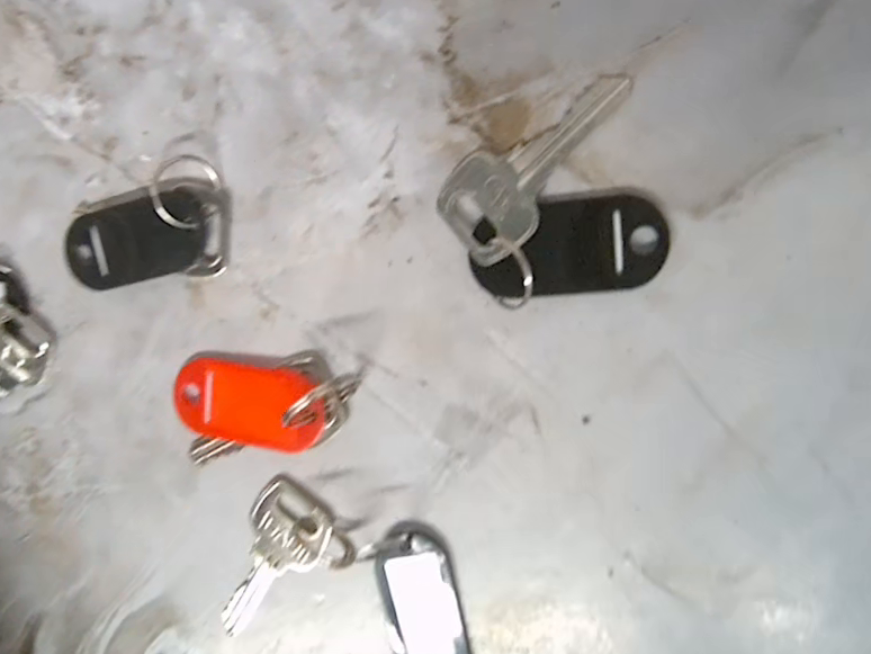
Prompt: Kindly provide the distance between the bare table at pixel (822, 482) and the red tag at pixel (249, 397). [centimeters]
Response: 15.0 cm

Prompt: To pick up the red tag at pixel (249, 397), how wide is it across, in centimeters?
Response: 2.5 cm

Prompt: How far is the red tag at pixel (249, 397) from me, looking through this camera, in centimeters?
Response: 22.0 cm

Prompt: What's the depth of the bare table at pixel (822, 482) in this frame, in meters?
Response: 0.183 m

